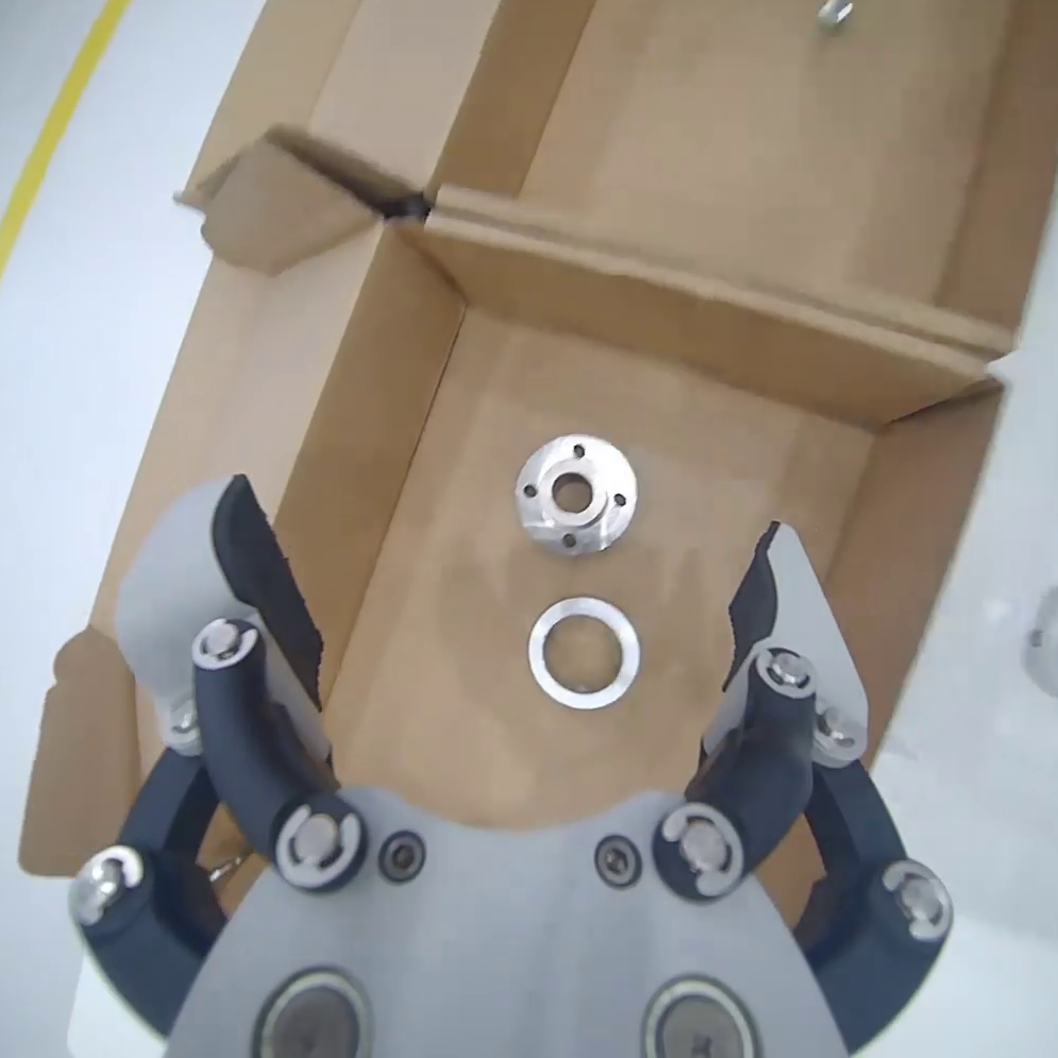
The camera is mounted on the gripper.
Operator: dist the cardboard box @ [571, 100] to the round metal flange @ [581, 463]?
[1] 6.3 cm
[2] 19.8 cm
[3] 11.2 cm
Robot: [2]
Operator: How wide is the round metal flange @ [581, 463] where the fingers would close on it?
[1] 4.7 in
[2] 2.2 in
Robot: [2]
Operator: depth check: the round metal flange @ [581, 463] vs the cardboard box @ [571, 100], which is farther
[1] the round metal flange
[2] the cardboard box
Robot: [2]
